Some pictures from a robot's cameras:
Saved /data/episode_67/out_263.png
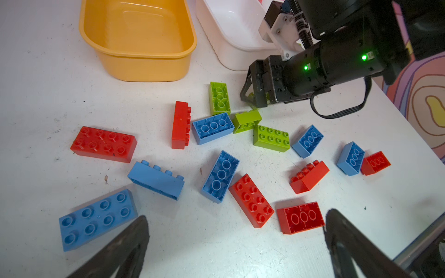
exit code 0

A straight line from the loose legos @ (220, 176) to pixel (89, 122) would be 0.204 m long.
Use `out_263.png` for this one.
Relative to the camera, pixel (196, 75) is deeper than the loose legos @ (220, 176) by 0.093 m.
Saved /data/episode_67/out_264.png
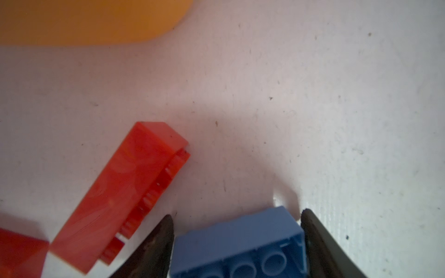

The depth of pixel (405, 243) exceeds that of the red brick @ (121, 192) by 0.039 m.
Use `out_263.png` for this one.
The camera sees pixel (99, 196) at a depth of 0.192 m.
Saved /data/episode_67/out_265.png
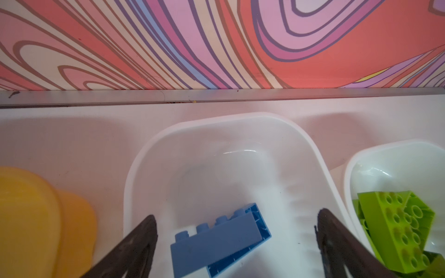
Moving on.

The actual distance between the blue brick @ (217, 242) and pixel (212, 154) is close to 0.088 m.
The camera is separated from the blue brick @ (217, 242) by 0.117 m.
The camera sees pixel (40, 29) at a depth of 0.156 m.
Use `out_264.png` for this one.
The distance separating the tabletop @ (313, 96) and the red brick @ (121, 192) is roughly 0.109 m.
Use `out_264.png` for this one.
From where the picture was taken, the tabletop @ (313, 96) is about 0.093 m away.
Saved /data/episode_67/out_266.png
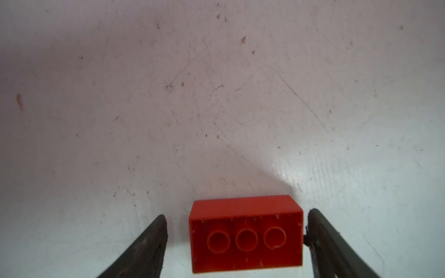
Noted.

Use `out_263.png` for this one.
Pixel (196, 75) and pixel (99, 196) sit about 0.248 m from each other.
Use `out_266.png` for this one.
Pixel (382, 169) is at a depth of 0.107 m.
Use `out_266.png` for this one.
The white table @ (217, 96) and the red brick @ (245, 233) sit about 0.080 m from each other.
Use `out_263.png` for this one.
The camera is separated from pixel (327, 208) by 0.271 m.
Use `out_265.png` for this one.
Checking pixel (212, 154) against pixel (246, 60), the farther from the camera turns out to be pixel (246, 60).
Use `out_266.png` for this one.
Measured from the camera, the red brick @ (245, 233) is 0.091 m away.
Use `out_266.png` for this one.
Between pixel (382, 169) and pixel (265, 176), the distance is 0.082 m.
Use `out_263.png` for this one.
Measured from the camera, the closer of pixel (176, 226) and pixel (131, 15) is pixel (176, 226).
